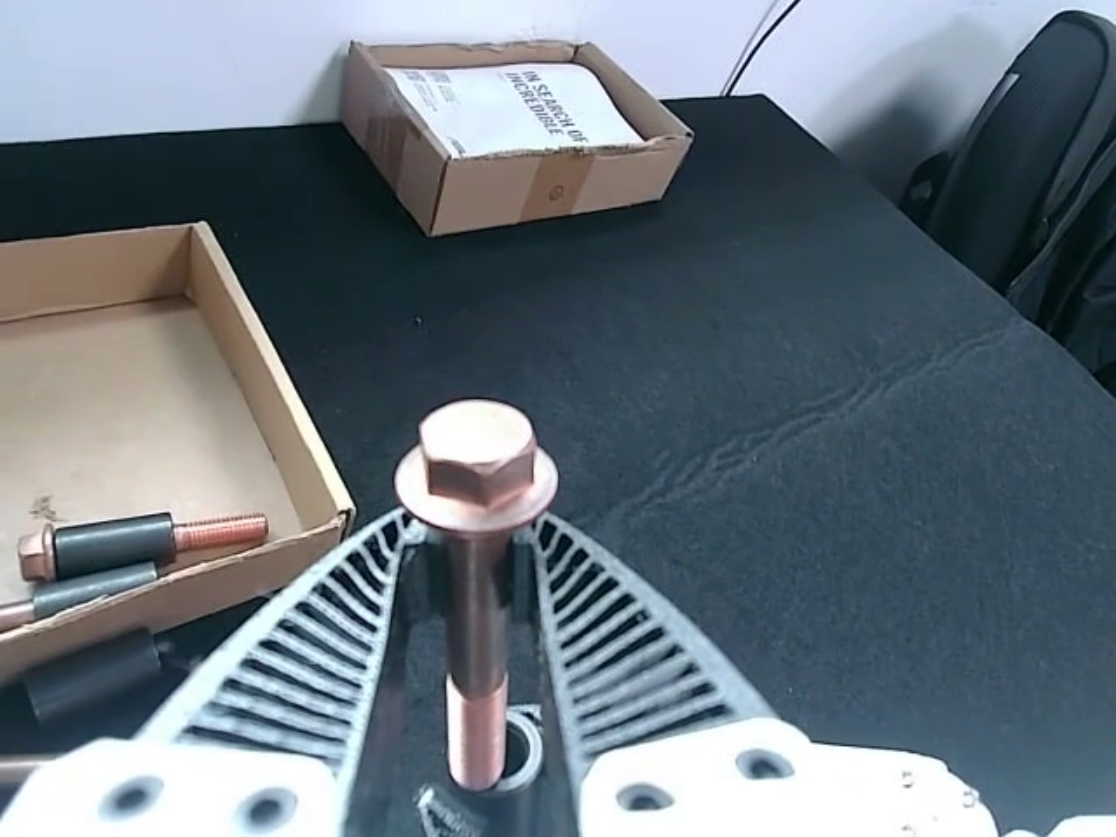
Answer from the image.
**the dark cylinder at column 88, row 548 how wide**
about 0.6 inches

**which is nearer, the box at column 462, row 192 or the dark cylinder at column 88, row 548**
the dark cylinder

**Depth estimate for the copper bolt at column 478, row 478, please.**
about 4.4 inches

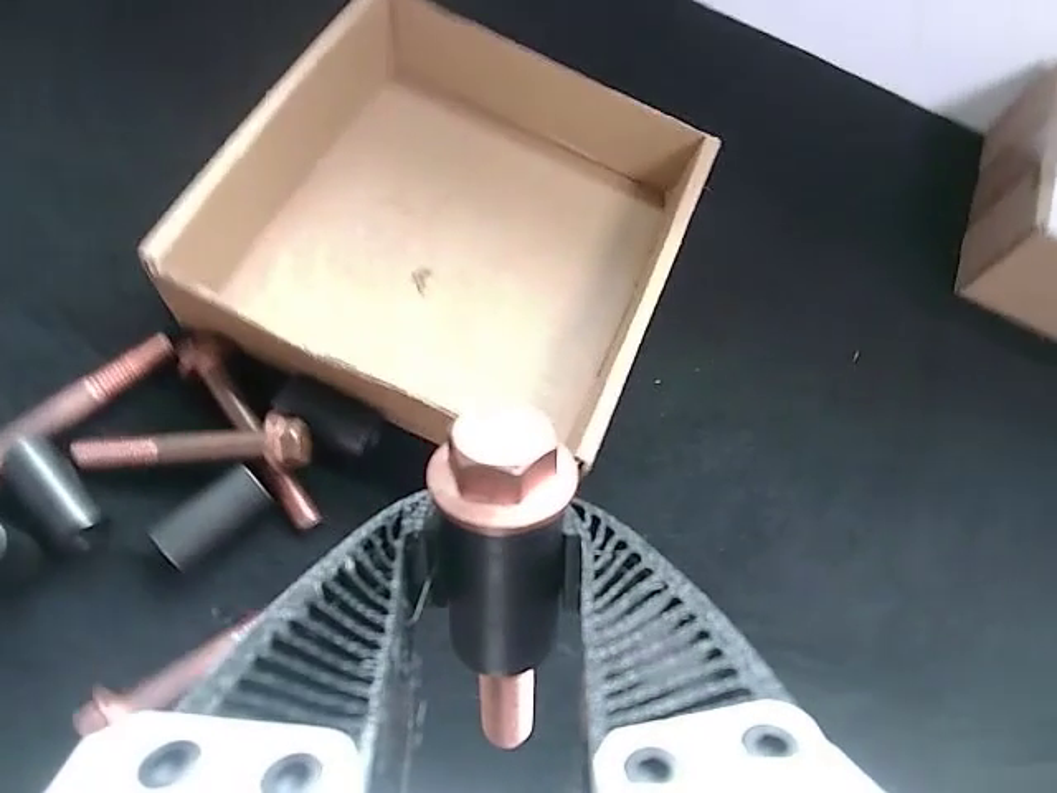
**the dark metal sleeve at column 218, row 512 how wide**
about 0.7 inches

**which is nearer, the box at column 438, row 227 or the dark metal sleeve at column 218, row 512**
the dark metal sleeve

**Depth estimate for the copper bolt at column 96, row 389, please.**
about 10.2 inches

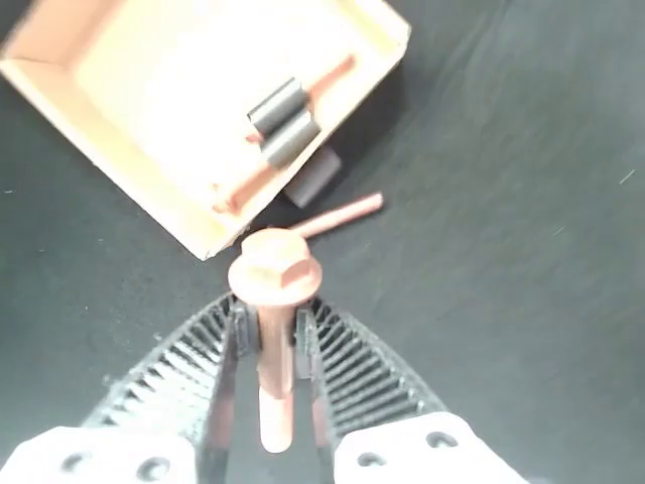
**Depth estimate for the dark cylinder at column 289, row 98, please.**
about 9.9 inches

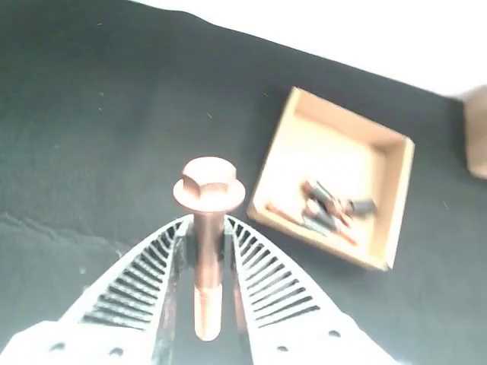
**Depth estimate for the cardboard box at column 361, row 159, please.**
about 17.8 inches

